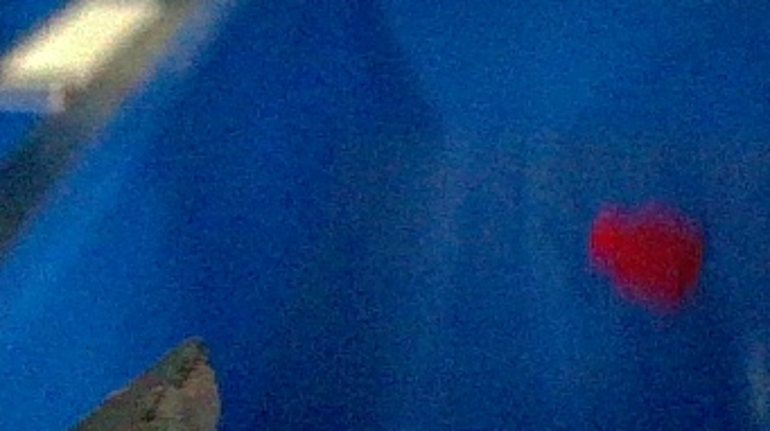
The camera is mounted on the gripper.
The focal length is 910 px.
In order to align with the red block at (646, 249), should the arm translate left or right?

Easy: right.

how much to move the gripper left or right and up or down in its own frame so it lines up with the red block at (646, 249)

It's 6.4 cm to the right and 20.8 cm down in the gripper's frame.

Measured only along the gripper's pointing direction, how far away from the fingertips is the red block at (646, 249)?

Estimated 32.3 cm.

